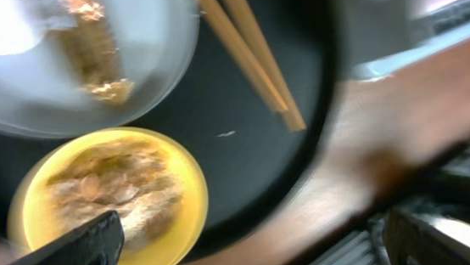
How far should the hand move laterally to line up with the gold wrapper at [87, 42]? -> left by 12.6 cm
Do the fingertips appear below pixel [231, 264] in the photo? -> no
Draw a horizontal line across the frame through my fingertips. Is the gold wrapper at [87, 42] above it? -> yes
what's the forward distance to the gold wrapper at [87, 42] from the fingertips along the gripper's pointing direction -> 14.2 cm
